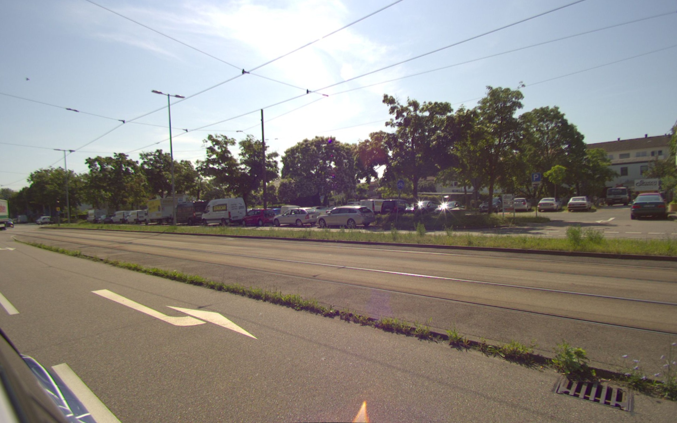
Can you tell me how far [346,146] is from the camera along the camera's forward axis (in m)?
63.8

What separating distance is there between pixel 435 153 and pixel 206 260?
16379mm

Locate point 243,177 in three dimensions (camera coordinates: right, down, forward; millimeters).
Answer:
(-9135, -3220, 35606)

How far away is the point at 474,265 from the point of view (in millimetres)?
8267

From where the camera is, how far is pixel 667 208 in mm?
19704

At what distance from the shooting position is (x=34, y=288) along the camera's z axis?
772 cm

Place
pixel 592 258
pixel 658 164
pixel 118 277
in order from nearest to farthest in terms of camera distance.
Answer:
1. pixel 592 258
2. pixel 118 277
3. pixel 658 164

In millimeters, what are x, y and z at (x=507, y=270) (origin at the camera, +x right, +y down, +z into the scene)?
(3655, 1238, 7397)

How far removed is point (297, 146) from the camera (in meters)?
65.0

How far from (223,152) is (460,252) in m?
33.1

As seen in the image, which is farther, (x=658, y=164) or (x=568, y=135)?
(x=658, y=164)

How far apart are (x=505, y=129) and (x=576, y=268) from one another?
20.0 m

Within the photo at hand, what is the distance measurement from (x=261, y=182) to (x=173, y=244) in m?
22.4

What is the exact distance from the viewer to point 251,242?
16.6m

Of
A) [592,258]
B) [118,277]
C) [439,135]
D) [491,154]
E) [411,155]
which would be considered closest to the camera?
[592,258]

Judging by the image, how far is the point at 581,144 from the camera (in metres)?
45.5

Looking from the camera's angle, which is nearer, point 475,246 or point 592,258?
point 592,258

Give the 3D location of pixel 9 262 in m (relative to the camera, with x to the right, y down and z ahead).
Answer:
(-12.01, 1.87, 13.06)

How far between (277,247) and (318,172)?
51.3 meters

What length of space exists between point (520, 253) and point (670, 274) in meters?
3.24

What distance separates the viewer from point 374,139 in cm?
2579

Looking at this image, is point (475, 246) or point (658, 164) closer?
point (475, 246)

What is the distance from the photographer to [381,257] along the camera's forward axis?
10.2 meters
